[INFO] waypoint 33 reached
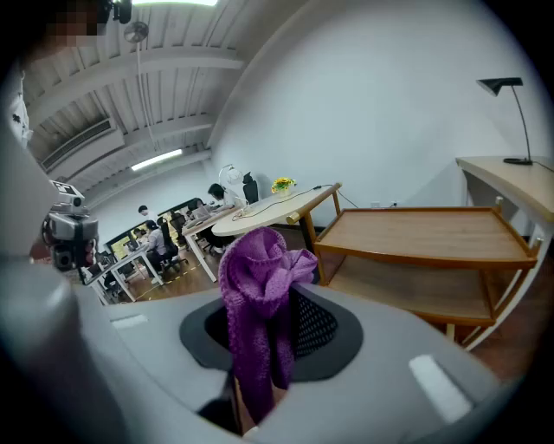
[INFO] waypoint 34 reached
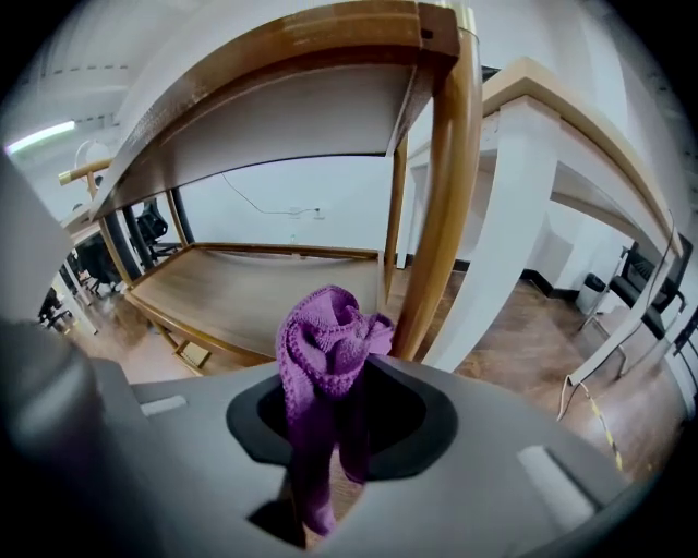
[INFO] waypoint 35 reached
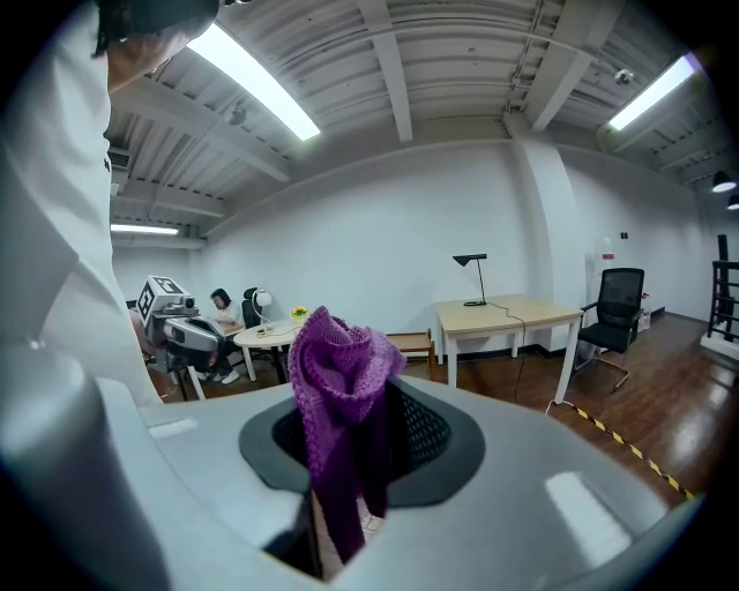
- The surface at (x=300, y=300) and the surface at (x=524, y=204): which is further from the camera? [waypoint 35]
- The surface at (x=300, y=300).
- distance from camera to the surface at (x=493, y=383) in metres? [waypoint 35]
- Approximately 1.20 m.
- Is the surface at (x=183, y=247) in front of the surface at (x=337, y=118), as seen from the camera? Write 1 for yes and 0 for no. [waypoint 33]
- 0
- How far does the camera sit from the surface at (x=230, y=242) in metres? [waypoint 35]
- Approximately 2.37 m.
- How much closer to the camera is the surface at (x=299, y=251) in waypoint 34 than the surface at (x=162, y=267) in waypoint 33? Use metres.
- 2.24 m.
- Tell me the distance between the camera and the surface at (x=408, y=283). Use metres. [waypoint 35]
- Approximately 1.79 m.
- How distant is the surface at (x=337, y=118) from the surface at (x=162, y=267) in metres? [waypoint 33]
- Approximately 4.41 m.
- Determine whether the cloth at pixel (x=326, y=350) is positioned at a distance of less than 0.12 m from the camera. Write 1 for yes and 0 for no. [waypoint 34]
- 1
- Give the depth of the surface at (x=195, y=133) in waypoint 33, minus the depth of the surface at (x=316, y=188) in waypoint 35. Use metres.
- 0.58 m.
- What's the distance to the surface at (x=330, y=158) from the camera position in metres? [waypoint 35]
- Approximately 1.74 m.
